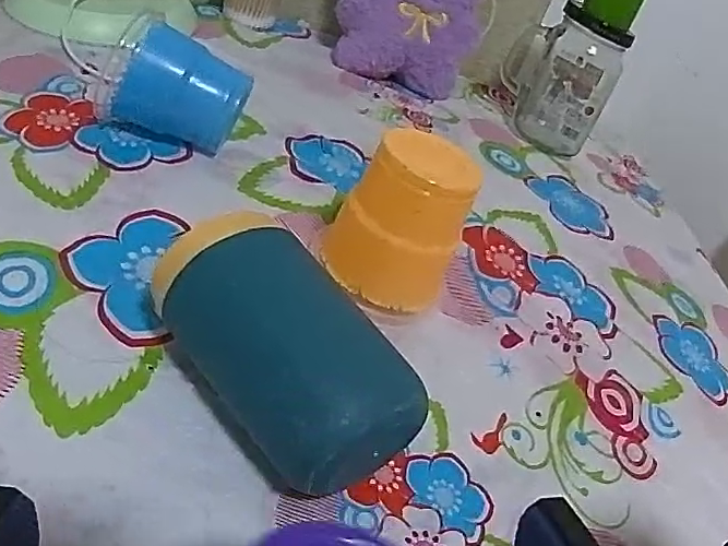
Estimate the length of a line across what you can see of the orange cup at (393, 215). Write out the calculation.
Actual span ≈ 5.9 cm
Edges: (346, 198), (459, 241)
Span in the image = sqrt((459 - 346)^2 + (241 - 198)^2) = 121 px
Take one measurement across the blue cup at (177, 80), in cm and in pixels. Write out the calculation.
Actual span ≈ 6.4 cm
Edges: (149, 134), (199, 41)
Span in the image = sqrt((199 - 149)^2 + (134 - 41)^2) = 106 px
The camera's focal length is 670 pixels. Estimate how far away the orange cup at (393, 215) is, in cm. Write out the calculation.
Depth = focal length * actual span / span in the image = 670 * 5.9 / 121 = 32.7 cm
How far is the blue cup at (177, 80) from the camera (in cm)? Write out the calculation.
Depth = focal length * actual span / span in the image = 670 * 6.4 / 106 = 40.5 cm
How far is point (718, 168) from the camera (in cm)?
76.2
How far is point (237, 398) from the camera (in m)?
0.242
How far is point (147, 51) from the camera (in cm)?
36.6
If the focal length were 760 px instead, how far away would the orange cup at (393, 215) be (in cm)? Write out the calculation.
Depth = focal length * actual span / span in the image = 760 * 5.9 / 121 = 37.1 cm
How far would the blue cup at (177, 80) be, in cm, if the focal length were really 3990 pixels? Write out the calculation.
Depth = focal length * actual span / span in the image = 3990 * 6.4 / 106 = 240.9 cm
